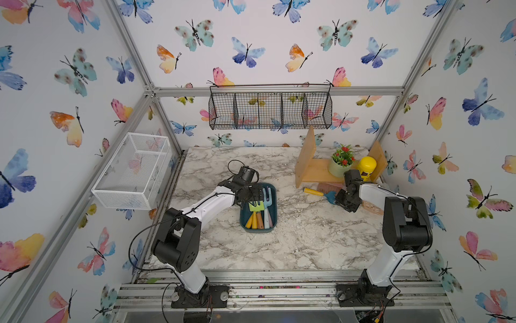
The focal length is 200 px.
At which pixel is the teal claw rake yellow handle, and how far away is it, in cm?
(254, 216), 92.0 cm
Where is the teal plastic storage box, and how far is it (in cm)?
(245, 213), 95.8 cm
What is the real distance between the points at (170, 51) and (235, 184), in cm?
64.2
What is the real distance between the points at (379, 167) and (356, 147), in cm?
34.9
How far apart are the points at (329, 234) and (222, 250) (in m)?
0.47
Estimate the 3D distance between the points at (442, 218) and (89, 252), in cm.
126.1
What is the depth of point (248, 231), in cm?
90.8
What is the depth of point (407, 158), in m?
0.96
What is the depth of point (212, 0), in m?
0.72
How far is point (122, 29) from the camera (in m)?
0.75
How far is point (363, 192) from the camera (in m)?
0.70
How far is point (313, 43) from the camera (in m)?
0.83
